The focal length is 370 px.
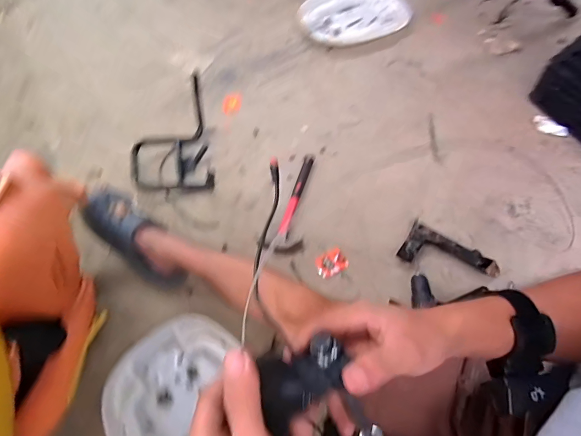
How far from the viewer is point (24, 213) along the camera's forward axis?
0.503m

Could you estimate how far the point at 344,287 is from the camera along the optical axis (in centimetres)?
79.6

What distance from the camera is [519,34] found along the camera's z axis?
3.879 ft

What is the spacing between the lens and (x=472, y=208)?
0.871 metres

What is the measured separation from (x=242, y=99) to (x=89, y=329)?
0.728 m

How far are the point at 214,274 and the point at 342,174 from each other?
430mm

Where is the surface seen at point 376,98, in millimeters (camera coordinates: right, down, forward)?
(250, -348, 1078)

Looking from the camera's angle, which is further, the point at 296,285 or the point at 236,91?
the point at 236,91

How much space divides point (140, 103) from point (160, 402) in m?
0.814

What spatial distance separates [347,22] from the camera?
4.073 feet

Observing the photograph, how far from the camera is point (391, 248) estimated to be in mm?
811

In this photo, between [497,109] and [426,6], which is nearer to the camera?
[497,109]

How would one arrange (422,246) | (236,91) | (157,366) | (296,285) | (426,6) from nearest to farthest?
(296,285), (157,366), (422,246), (236,91), (426,6)

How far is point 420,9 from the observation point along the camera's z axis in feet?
4.141

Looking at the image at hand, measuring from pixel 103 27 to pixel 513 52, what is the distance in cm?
136.2

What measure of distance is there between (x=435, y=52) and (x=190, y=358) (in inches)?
43.91

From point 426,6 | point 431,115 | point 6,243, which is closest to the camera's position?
point 6,243

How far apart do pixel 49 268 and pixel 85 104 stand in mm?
765

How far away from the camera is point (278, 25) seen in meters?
1.225

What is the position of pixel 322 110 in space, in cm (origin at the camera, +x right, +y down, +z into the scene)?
(9.2, -30.6, 105.3)

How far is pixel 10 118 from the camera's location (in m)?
1.071

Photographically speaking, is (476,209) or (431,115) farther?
(431,115)

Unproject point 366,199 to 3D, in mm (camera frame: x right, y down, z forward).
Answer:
(181, -44, 884)
